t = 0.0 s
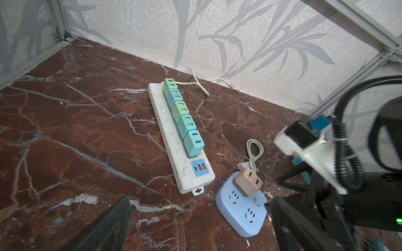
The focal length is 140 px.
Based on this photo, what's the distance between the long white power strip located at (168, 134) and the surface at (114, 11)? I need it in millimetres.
~454 millimeters
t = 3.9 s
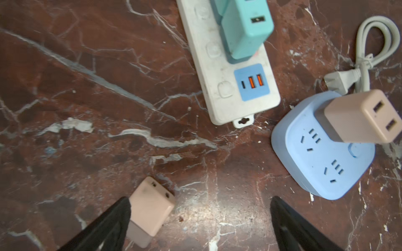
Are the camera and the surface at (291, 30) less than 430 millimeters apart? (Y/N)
Y
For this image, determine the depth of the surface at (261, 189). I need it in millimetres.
~177 millimeters
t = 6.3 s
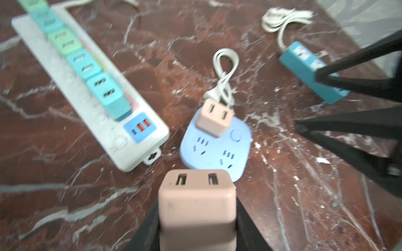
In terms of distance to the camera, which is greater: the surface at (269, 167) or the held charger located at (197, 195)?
the surface at (269, 167)
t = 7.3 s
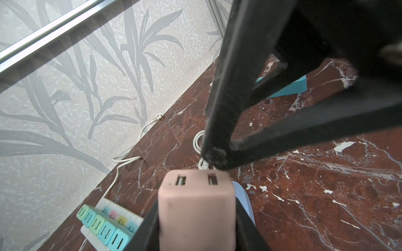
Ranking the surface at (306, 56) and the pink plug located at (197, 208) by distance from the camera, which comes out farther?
the surface at (306, 56)
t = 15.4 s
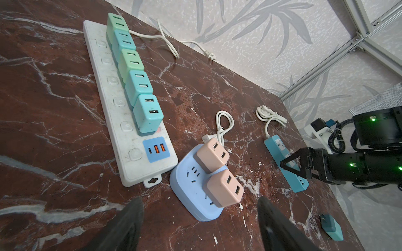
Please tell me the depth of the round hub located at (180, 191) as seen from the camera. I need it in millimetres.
~209 millimeters
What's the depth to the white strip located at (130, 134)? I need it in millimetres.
~204 millimeters
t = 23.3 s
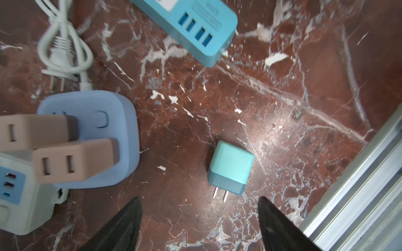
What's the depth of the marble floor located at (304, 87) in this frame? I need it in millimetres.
~173 millimeters
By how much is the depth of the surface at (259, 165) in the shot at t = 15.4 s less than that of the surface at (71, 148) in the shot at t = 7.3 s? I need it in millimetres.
102 millimeters
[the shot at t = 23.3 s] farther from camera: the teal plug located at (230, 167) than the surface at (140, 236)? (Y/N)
N
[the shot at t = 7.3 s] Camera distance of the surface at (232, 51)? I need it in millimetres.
~41 millimeters
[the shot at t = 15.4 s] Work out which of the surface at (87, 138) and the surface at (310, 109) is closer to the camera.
the surface at (87, 138)
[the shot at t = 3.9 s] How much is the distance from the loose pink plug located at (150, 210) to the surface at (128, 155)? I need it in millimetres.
~62 millimeters
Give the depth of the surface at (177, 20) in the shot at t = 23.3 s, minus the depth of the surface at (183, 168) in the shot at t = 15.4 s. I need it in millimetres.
-79 millimeters
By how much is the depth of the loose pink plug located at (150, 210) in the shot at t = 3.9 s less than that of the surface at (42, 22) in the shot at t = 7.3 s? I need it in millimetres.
252 millimeters
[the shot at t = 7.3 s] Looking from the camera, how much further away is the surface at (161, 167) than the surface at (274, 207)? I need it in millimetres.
~192 millimeters
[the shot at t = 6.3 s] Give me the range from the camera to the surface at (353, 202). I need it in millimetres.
~247 millimeters
